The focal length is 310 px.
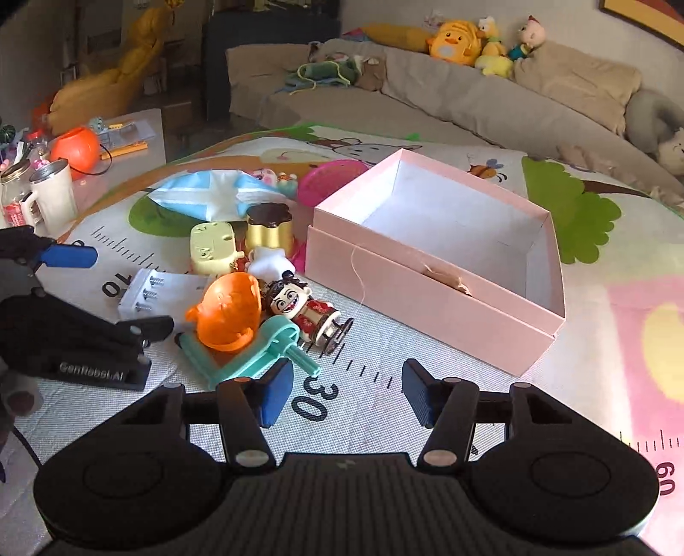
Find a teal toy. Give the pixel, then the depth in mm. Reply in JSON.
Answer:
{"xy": [265, 347], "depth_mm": 186}

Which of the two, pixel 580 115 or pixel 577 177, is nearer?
pixel 577 177

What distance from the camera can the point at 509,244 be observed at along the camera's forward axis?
351mm

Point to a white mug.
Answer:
(53,197)

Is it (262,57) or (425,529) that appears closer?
(425,529)

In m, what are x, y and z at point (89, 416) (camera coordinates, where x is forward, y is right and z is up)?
(0.146, -0.169, -0.084)

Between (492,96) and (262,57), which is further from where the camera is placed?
(262,57)

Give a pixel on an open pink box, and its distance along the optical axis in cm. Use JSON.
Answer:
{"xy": [427, 294], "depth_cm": 21.8}

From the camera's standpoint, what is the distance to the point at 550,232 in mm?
275

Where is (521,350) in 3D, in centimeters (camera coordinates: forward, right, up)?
(20.3, 12.7, -4.5)

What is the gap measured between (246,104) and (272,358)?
1.701 m

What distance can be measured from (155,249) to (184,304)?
0.097 metres

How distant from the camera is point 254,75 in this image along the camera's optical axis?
63.25 inches

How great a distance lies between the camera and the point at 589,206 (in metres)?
0.364

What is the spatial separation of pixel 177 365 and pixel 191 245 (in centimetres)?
10.1

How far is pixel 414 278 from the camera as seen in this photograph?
0.707 feet

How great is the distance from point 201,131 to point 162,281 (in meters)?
1.687

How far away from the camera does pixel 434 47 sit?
1162mm

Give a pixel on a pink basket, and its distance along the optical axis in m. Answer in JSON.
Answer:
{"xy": [329, 180], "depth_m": 0.350}

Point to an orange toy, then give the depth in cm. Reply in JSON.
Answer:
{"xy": [226, 312], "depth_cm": 20.3}

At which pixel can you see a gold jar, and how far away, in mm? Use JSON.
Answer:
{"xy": [269, 226], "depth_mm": 251}

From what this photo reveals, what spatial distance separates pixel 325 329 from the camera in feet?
0.696

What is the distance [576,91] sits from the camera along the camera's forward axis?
2.315 ft
